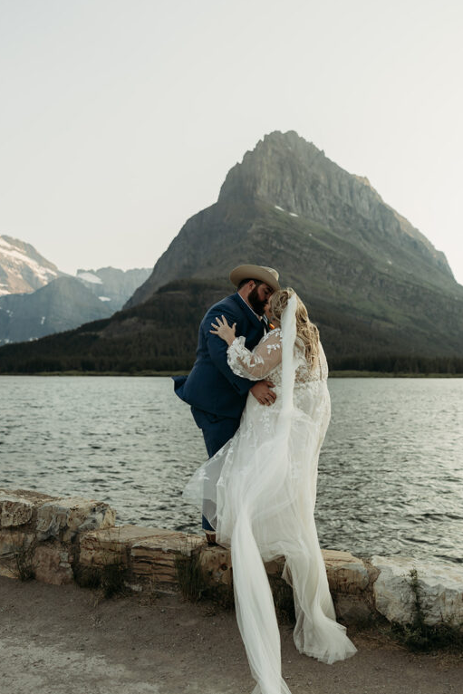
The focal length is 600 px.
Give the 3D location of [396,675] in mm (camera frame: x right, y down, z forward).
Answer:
(1245, 2481, 4506)

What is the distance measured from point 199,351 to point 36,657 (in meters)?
2.99

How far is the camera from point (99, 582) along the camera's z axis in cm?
633

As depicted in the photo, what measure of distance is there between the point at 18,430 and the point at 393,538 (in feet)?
126

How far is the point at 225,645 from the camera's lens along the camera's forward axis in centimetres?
511

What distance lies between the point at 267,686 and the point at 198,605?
5.77 feet

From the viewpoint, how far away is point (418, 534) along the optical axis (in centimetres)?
1880

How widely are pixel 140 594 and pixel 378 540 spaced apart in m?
13.2

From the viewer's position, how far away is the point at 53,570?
6633 millimetres

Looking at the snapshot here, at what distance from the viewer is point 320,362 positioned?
5635mm

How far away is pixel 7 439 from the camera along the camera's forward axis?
43586mm

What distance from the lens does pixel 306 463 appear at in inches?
207

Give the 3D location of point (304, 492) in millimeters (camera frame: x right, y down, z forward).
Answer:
(635, 1259, 5185)

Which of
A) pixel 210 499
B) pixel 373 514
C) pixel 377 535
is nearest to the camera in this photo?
pixel 210 499

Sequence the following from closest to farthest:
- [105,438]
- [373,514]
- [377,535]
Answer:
[377,535]
[373,514]
[105,438]

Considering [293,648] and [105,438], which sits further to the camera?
[105,438]

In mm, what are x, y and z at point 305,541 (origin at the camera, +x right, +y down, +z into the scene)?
(628, 1641, 5065)

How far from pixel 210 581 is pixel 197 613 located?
1.04ft

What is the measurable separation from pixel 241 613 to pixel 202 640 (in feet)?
3.03

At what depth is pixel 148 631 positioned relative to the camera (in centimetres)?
546

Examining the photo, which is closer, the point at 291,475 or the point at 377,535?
the point at 291,475

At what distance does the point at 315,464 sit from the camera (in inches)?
220
